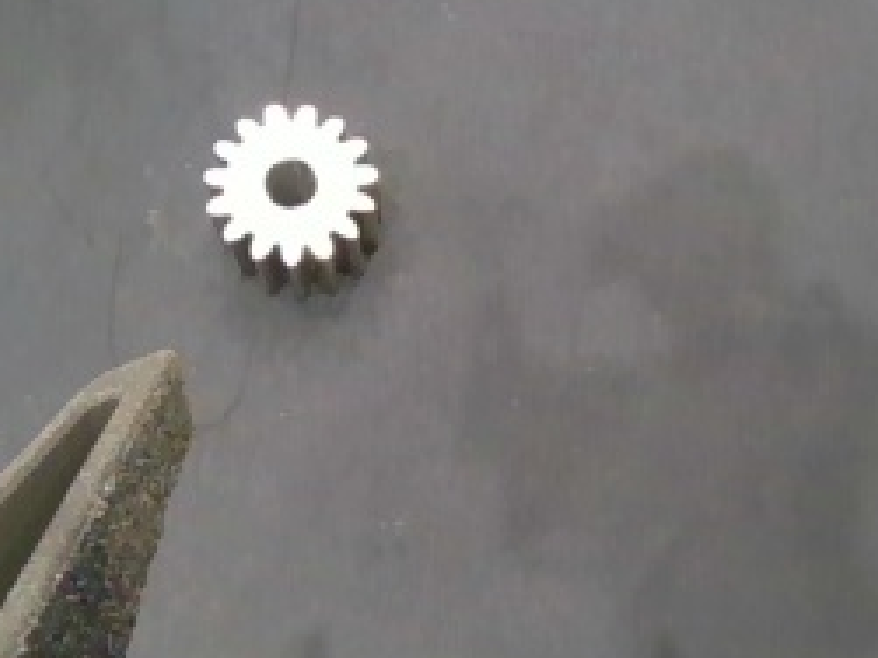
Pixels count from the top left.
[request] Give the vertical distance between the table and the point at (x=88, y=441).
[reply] 239 millimetres
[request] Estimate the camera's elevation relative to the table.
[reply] 344 millimetres
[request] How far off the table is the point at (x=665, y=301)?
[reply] 0 millimetres
